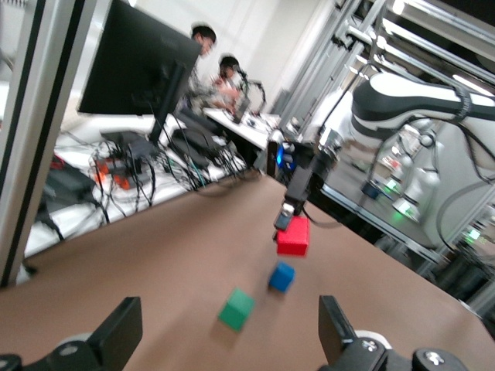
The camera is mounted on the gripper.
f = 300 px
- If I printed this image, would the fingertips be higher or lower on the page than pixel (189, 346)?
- The fingertips are higher in the image.
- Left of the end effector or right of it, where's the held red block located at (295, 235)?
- Right.
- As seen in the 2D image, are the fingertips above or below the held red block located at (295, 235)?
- In the 2D image, the fingertips are below the held red block located at (295, 235).
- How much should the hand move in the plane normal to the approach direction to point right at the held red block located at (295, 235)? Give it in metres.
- The gripper should go 0.095 metres to the right and 0.062 metres down.
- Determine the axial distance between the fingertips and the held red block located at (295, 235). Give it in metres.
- Around 0.403 metres to go.
